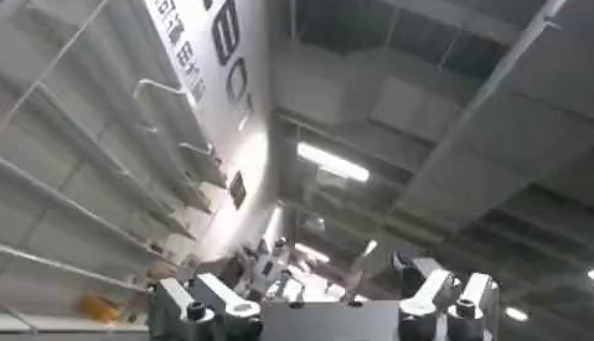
Tell me the distance from the viewpoint to the spot at pixel (339, 102).
[A] 5.15 metres [B] 3.50 metres [C] 2.38 metres
Answer: [A]
Nearer to camera: the spot at pixel (572, 146), or the spot at pixel (1, 78)?
[A] the spot at pixel (1, 78) [B] the spot at pixel (572, 146)
Answer: [A]
Which object has the greater depth, the spot at pixel (149, 24) or the spot at pixel (211, 39)?
[A] the spot at pixel (211, 39) [B] the spot at pixel (149, 24)
Answer: [A]
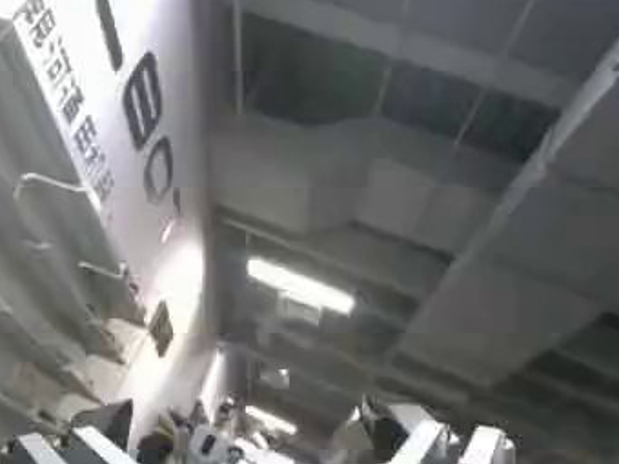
Tell me the distance from the viewpoint to the spot at pixel (201, 141).
[A] 3.26 metres [B] 4.91 metres
Answer: [B]
Nearer to camera: the spot at pixel (70, 42), or the spot at pixel (261, 2)?
[A] the spot at pixel (70, 42) [B] the spot at pixel (261, 2)
Answer: [A]
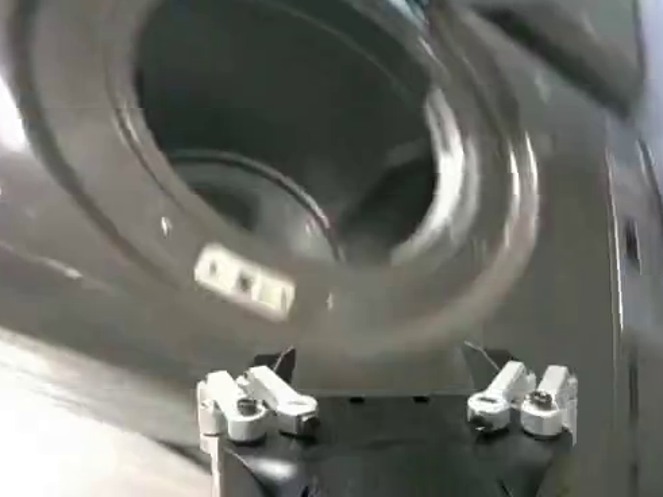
Tell me the distance from the viewpoint to the spot at pixel (372, 291).
[A] 0.42 metres [B] 1.55 metres [C] 0.81 metres
Answer: [A]
Nearer to camera: the spot at pixel (39, 53), or the spot at pixel (521, 174)?
[A] the spot at pixel (521, 174) [B] the spot at pixel (39, 53)
Answer: [B]
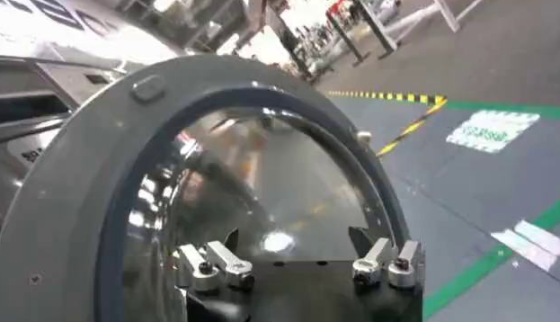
Tell me the distance from the viewpoint to the spot at pixel (428, 239).
[A] 0.98 metres [B] 0.62 metres
Answer: [A]
Nearer to camera: the spot at pixel (251, 102), or the spot at pixel (524, 50)?
[A] the spot at pixel (251, 102) [B] the spot at pixel (524, 50)
Answer: [A]
